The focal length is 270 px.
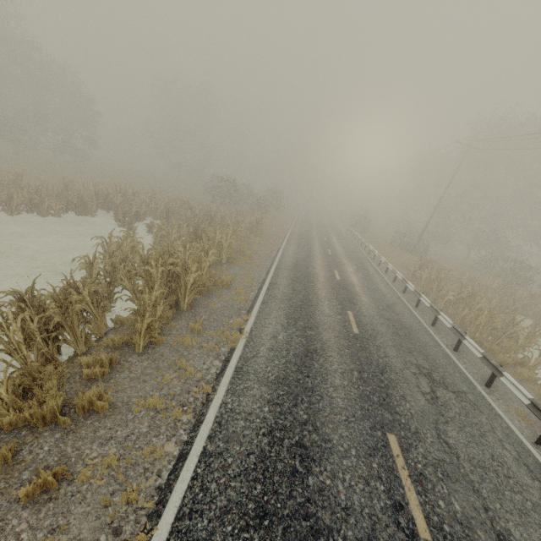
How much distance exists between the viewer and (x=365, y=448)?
5.14 meters

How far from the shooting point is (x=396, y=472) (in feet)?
15.7

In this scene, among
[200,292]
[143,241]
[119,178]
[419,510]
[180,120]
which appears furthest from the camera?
[180,120]

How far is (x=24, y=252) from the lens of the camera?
11.9 m

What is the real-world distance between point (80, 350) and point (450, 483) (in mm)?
8003

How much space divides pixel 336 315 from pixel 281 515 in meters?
7.27

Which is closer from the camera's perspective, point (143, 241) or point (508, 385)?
point (508, 385)

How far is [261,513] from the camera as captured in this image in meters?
3.81

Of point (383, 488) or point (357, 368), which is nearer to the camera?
point (383, 488)

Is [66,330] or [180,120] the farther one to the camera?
[180,120]

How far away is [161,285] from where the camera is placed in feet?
28.0

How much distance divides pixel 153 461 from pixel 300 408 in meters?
2.88

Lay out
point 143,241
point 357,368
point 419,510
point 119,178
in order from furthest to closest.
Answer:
point 119,178 > point 143,241 > point 357,368 > point 419,510

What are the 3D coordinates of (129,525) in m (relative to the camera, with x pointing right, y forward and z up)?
(-1.84, 3.53, -3.33)

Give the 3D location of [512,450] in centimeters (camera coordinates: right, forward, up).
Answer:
(543, 607, -403)

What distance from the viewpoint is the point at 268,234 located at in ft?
78.4

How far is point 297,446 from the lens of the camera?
16.0 ft

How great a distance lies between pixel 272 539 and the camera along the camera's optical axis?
11.7ft

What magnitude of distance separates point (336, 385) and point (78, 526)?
518cm
